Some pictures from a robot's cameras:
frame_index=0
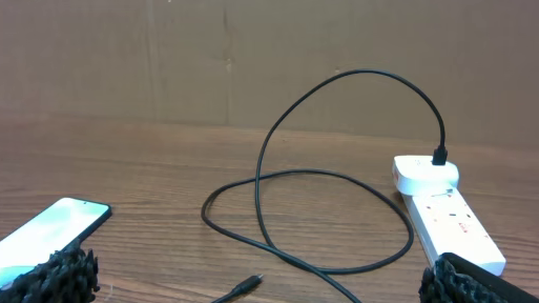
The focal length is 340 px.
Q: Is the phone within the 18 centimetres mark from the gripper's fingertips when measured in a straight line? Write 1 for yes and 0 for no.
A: 0
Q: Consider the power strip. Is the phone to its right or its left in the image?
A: left
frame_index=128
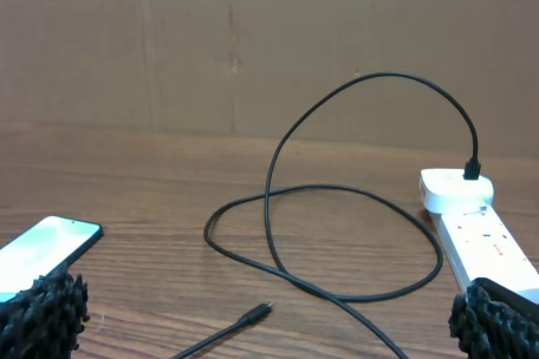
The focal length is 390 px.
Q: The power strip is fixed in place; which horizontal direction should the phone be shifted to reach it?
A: right
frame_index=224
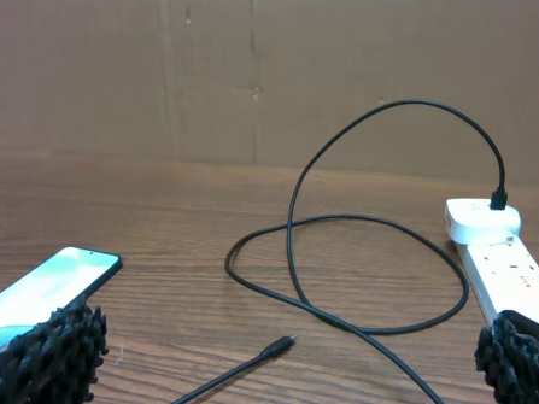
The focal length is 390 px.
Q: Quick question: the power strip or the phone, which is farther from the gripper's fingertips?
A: phone
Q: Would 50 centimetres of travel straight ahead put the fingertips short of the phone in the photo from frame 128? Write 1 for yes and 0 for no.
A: 0
